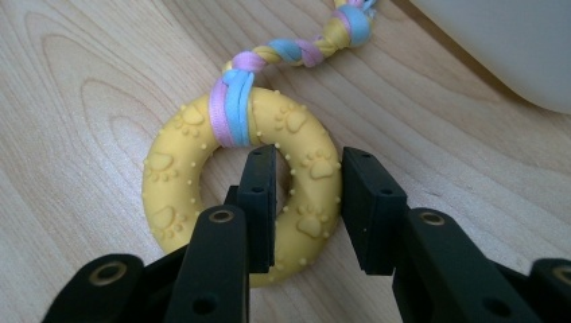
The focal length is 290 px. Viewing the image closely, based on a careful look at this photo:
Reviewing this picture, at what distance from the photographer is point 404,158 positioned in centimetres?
11.6

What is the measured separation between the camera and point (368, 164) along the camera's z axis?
85 millimetres

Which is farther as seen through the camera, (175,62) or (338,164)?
(175,62)

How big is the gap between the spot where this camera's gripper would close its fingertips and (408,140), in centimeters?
4.4

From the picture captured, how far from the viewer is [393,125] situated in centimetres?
11.8

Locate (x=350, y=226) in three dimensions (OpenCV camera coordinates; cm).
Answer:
(1.9, 1.9, 8.6)

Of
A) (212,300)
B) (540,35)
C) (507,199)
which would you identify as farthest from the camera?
(507,199)

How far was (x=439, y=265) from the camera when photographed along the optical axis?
55 millimetres

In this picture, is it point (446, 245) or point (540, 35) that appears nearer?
point (446, 245)

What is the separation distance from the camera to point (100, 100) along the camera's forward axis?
0.399ft

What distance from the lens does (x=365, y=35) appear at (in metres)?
0.115

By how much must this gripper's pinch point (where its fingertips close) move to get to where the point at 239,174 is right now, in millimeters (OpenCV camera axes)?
(-27, -1, 2)

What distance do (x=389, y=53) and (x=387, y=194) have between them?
7.7 centimetres

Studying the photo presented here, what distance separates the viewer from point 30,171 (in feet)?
0.380

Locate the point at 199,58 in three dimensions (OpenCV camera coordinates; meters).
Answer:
(-0.036, -0.044, 0.125)

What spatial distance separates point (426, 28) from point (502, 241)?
9.1 cm

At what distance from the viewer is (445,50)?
124 millimetres

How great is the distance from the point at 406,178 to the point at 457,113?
0.035 metres

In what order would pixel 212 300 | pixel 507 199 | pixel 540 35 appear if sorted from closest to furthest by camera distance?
pixel 212 300
pixel 540 35
pixel 507 199

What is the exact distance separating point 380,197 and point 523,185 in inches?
3.21

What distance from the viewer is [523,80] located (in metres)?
0.102

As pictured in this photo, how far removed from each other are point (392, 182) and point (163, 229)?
66 millimetres

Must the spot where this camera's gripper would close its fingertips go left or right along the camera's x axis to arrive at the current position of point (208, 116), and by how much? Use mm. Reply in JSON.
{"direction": "left", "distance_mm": 33}

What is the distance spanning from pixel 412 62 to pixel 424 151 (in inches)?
1.51

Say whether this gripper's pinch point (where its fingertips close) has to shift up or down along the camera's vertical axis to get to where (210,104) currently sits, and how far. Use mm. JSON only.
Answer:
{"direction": "up", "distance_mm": 24}

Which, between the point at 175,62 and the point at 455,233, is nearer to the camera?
the point at 455,233

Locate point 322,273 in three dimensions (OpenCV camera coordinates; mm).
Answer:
(14, 42, 108)
